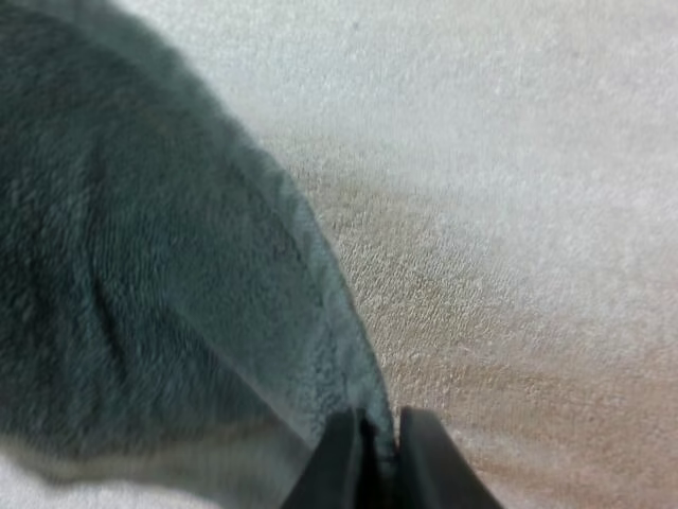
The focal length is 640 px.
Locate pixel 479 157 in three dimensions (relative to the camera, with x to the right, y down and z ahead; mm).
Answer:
(88, -71, 430)

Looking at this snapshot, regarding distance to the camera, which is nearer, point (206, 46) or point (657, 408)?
point (657, 408)

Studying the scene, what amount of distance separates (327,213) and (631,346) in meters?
0.210

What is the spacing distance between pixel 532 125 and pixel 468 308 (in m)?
0.129

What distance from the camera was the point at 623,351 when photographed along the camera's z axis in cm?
39.1

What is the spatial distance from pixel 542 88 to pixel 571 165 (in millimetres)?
56

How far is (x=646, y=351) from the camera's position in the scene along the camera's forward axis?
389 millimetres

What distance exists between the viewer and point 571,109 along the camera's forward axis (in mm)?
427

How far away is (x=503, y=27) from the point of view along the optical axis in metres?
0.462

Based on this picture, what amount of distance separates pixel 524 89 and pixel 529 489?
25.6 centimetres

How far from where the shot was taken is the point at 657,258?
40.3 centimetres

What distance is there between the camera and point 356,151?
451 millimetres

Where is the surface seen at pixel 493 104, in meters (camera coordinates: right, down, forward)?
(0.099, -0.108, 0.438)

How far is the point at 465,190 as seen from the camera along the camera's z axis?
42.9 centimetres

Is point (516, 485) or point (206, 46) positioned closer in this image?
point (516, 485)

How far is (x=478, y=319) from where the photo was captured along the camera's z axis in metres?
0.410

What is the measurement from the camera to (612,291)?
1.318 feet

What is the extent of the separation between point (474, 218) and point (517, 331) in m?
0.078

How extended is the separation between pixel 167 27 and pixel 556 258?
1.135 feet

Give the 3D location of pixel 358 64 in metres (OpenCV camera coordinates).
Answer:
(0.009, -0.145, 0.467)
